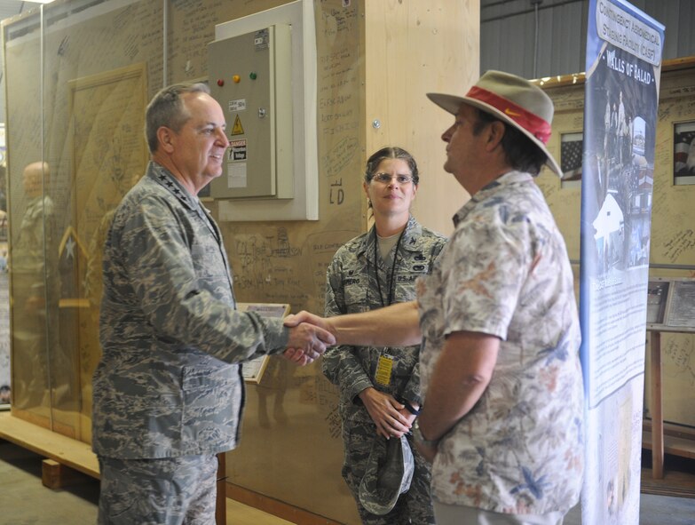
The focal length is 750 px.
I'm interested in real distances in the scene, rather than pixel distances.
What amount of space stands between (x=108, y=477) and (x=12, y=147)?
450 cm

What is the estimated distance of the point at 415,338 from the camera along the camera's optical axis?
8.12ft

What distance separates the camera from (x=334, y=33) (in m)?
3.52

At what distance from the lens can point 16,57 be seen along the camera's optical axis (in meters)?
5.86

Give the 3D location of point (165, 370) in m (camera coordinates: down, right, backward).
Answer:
(0.30, -0.51, -2.08)

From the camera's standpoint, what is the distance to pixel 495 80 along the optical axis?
182 centimetres

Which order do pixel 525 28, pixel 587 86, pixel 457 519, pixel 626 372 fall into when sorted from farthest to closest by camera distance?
pixel 525 28 → pixel 626 372 → pixel 587 86 → pixel 457 519

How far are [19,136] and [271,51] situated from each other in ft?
10.1

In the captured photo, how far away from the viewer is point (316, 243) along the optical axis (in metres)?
3.70

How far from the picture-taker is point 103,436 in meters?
2.11

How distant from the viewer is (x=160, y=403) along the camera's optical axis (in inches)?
81.7

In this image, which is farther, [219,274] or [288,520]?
[288,520]

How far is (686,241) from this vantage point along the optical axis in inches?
209

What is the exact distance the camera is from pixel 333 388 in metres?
3.63

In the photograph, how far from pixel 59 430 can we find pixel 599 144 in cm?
427

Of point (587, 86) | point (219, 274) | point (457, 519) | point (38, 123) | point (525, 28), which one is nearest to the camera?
point (457, 519)

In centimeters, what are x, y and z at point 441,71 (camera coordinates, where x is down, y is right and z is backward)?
(-96, 47, -377)

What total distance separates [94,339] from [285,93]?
96.0 inches

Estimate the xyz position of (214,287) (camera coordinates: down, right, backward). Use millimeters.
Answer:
(72, -387, -2180)

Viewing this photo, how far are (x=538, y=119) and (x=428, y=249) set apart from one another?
121 centimetres

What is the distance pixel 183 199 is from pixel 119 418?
648 millimetres

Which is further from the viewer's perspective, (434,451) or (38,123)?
(38,123)

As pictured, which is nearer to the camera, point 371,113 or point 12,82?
point 371,113
